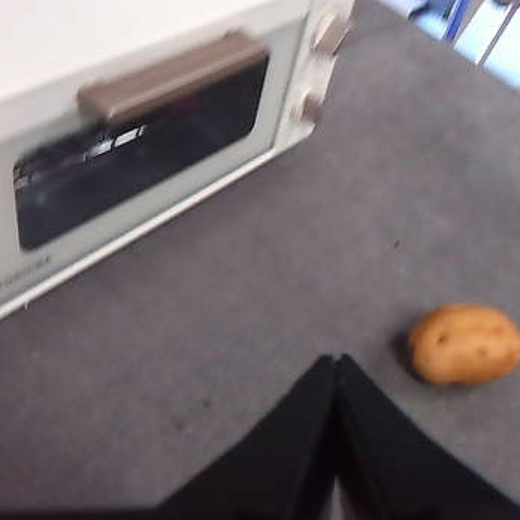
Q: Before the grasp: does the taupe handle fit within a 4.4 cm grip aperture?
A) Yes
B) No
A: A
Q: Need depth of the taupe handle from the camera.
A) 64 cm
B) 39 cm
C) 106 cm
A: B
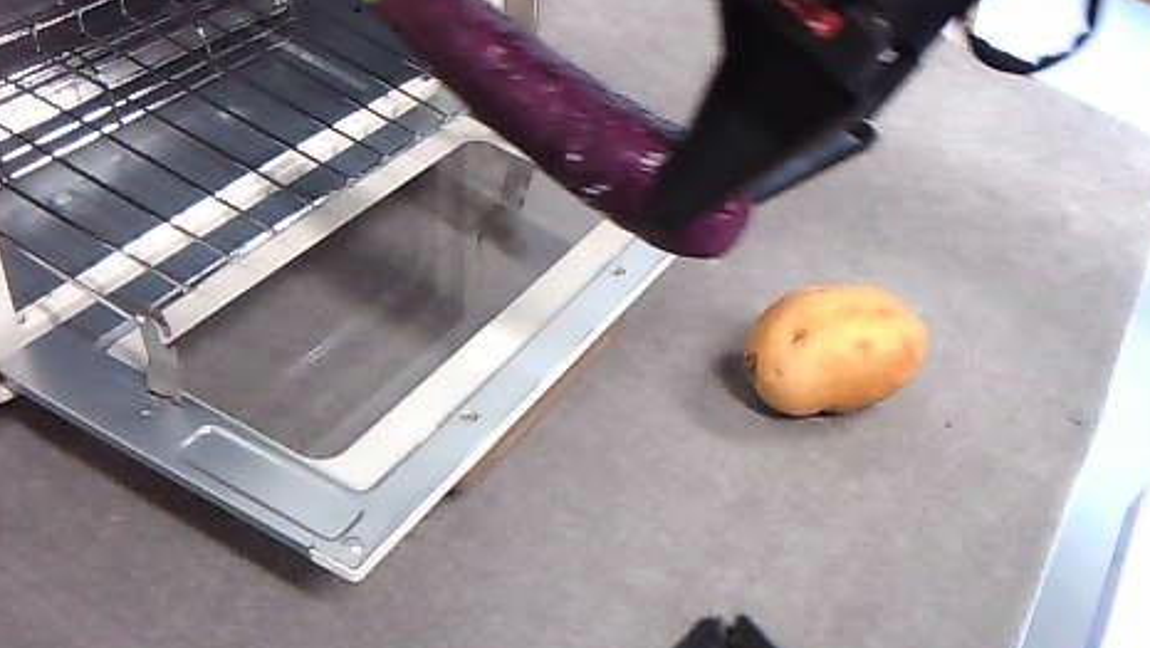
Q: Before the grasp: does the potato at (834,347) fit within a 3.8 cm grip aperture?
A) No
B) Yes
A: A
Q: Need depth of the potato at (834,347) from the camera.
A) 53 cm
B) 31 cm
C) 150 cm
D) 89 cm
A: A
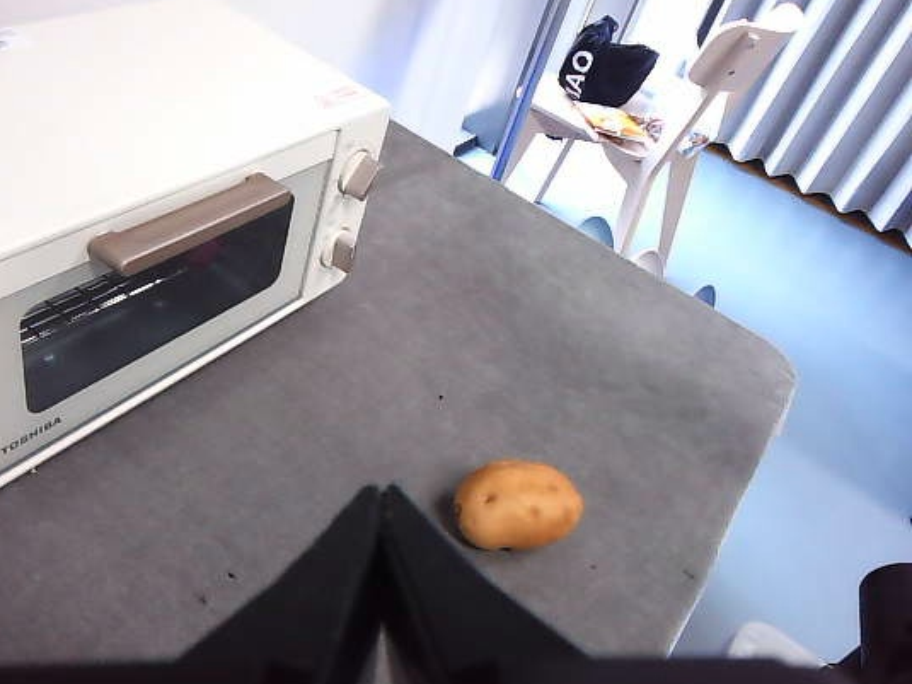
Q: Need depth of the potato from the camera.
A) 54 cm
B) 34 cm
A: A
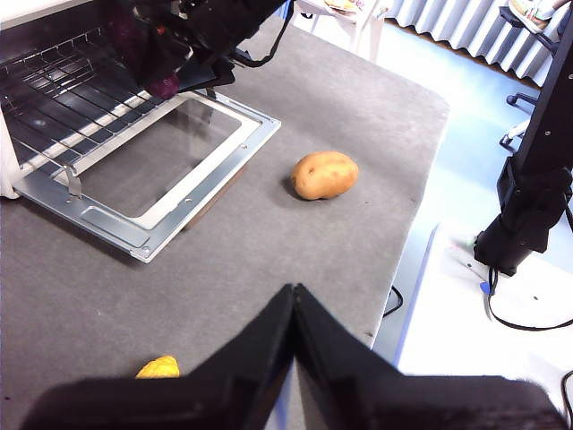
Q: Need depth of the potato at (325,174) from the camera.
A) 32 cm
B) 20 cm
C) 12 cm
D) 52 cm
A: D
